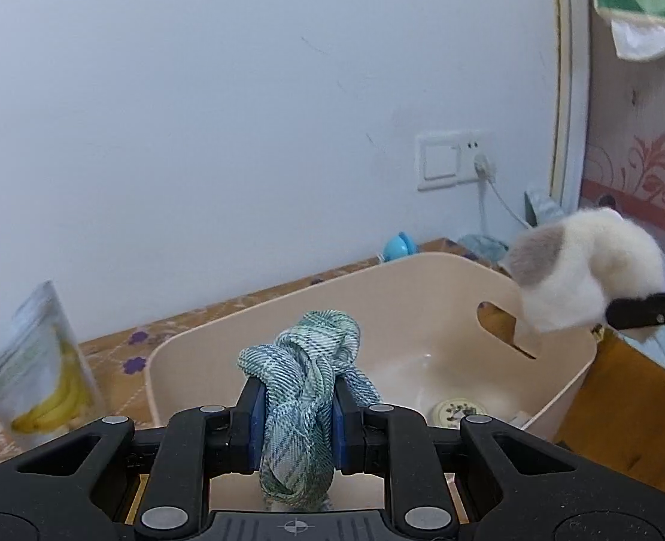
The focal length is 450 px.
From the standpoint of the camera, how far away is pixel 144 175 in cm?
47.9

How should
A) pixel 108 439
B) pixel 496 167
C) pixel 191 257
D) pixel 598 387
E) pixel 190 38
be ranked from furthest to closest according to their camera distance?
pixel 496 167 → pixel 191 257 → pixel 190 38 → pixel 598 387 → pixel 108 439

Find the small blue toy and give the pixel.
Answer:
(398, 247)

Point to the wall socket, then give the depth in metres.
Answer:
[451,160], 0.706 metres

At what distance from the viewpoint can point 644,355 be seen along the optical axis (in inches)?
17.31

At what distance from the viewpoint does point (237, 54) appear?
47.8 cm

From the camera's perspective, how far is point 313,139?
573 millimetres

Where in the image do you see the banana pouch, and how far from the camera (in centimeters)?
(42, 368), 29.3 centimeters

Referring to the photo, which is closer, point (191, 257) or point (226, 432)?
point (226, 432)

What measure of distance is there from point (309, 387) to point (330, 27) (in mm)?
523

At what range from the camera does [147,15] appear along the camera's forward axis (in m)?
0.41

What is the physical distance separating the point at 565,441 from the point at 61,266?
573 millimetres

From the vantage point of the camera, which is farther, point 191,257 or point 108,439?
point 191,257

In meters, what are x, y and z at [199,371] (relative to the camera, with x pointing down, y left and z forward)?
(0.079, 0.104, 0.333)

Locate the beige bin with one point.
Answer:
(562, 368)

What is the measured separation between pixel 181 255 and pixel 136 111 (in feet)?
0.62

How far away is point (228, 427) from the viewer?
0.331 feet

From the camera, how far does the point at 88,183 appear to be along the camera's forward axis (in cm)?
44.6

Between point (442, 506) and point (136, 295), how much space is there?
21.05 inches

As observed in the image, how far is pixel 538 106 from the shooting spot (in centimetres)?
78.1

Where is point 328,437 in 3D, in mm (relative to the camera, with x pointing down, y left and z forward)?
(50, 1, 127)
